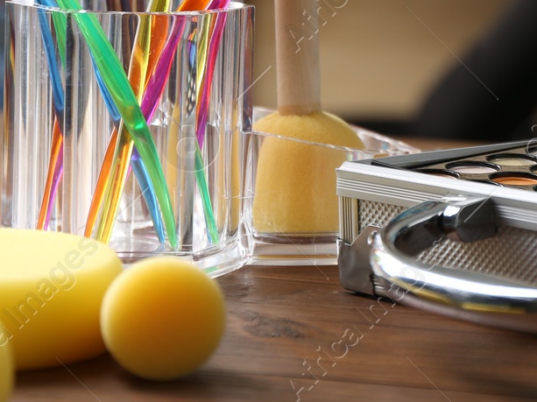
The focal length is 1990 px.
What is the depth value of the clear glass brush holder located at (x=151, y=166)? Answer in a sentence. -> It's about 66.3 cm away.
